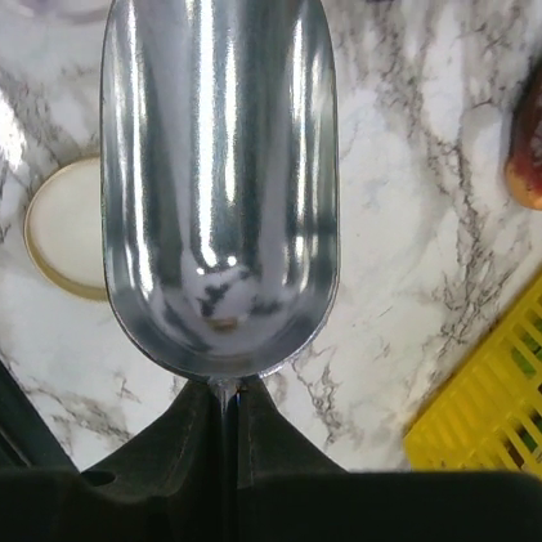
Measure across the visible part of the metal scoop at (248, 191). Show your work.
True span ~ 5.9 cm
Endpoints: (103, 191), (336, 191)
Span in pixels = 336 - 103 = 233 px
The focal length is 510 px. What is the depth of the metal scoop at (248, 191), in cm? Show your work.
Distance = focal length * true span / span in pixels = 510 * 5.9 / 233 = 12.9 cm
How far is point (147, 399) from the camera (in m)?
0.363
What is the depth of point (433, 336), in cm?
40.2
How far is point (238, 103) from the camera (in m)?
0.128
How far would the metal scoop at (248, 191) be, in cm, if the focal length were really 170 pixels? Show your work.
Distance = focal length * true span / span in pixels = 170 * 5.9 / 233 = 4.3 cm
